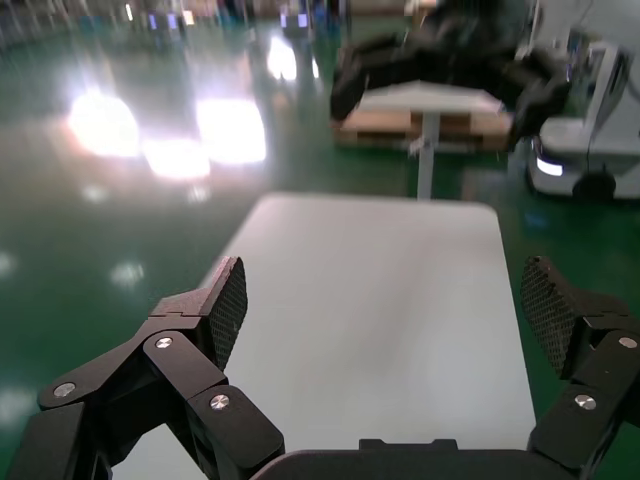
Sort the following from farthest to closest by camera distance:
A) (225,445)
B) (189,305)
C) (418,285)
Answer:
(418,285)
(189,305)
(225,445)

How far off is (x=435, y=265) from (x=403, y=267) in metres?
0.06

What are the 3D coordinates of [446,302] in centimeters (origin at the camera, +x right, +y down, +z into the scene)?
(20.7, 10.2, 69.6)

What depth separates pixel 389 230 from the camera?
85.0cm

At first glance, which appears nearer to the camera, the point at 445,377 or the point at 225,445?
the point at 225,445

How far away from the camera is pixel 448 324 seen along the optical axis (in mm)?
660

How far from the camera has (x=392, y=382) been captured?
22.88 inches

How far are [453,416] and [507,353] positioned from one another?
0.14 meters

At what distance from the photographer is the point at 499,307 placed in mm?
687

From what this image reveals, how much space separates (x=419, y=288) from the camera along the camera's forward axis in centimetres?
72.1

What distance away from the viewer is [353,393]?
1.865 ft

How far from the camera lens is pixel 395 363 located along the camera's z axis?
60.4cm

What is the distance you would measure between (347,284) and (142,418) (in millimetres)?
635

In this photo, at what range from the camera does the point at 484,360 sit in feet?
1.99

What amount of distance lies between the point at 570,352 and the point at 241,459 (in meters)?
0.10

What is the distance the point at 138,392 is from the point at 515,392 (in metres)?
0.58

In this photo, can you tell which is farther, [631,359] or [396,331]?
[396,331]

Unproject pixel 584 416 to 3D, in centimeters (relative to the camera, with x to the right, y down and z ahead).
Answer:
(5.0, 3.3, 7.7)

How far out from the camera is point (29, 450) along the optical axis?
0.268ft

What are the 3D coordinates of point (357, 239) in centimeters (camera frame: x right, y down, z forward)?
(7.3, -0.1, 82.7)

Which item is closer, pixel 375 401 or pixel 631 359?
pixel 631 359

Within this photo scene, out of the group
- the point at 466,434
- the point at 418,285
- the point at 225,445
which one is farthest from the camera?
the point at 418,285

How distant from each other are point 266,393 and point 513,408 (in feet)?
1.06
